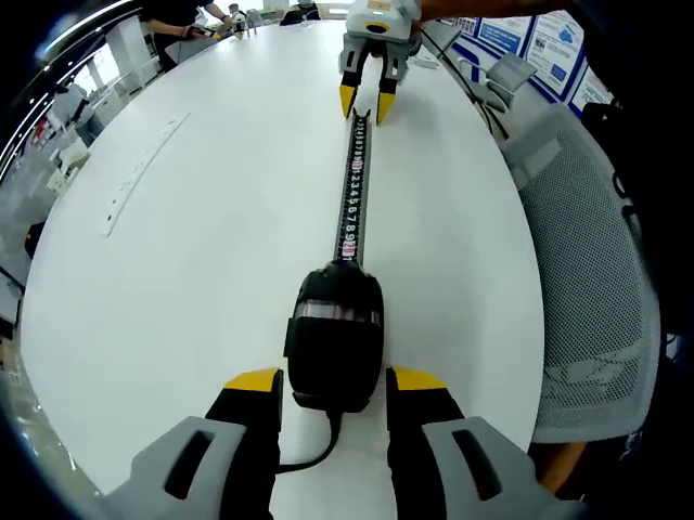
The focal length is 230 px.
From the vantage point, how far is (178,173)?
0.811 ft

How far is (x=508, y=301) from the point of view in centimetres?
19.4

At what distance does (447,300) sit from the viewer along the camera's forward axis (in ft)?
0.634

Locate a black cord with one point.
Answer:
(335,429)

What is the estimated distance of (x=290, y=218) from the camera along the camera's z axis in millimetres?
219

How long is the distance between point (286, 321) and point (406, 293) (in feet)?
0.343

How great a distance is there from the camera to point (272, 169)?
24.4 cm

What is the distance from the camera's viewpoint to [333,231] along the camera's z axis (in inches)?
8.44

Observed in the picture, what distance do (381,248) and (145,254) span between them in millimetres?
269

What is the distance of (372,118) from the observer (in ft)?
0.958

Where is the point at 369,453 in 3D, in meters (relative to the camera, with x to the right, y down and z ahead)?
(0.022, 0.155, 0.141)

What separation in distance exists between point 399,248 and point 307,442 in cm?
18.9

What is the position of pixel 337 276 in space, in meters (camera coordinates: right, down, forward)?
(-0.002, 0.005, 0.106)

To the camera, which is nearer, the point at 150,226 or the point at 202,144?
the point at 150,226

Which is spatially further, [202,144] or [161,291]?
[202,144]

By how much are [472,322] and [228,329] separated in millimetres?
221

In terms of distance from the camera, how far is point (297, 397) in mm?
96

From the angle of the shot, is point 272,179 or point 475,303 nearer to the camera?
point 475,303
